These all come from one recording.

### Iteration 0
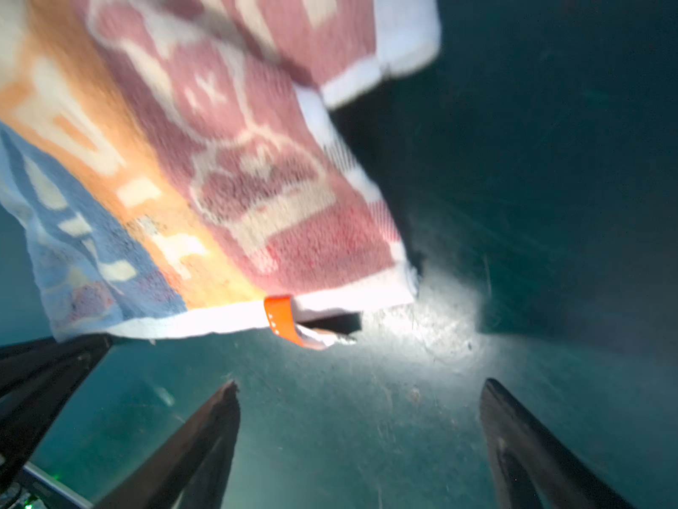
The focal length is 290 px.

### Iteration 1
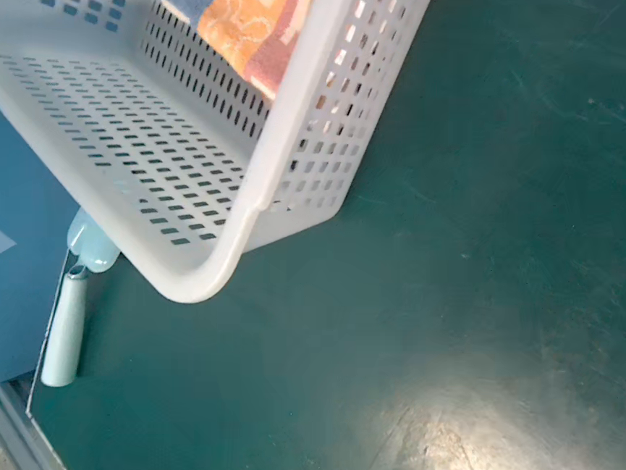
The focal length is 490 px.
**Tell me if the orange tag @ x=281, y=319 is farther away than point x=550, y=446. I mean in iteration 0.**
yes

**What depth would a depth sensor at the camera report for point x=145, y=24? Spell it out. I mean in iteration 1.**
forty-six centimetres

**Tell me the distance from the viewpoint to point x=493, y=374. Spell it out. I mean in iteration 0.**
eleven centimetres

